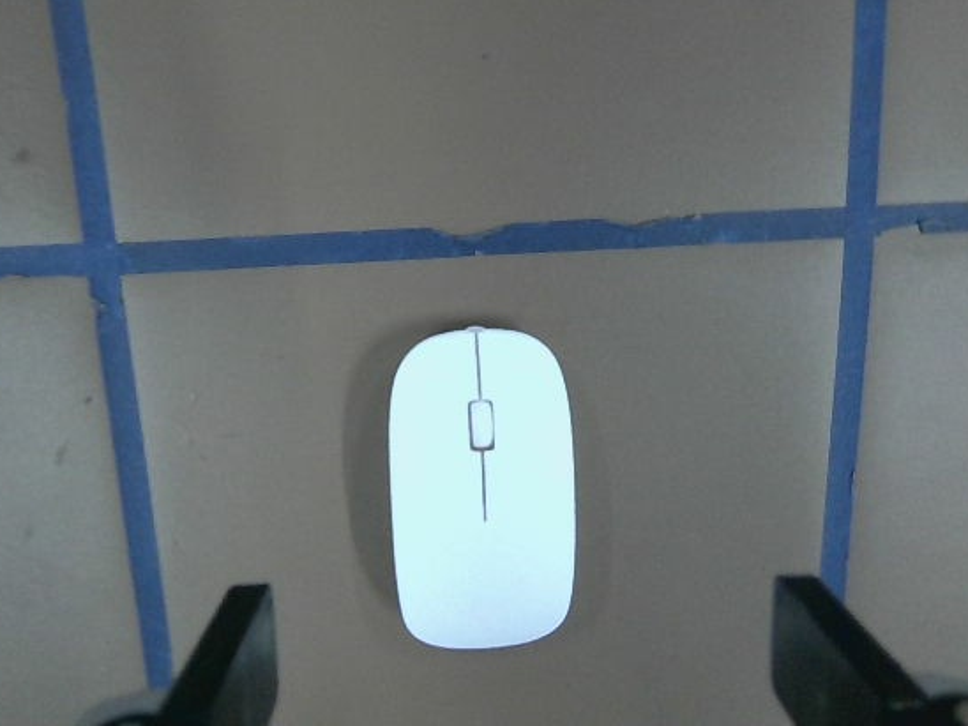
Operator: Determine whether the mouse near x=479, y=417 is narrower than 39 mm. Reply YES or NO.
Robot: NO
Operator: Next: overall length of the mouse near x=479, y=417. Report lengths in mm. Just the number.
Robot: 107
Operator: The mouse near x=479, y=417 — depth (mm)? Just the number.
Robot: 247
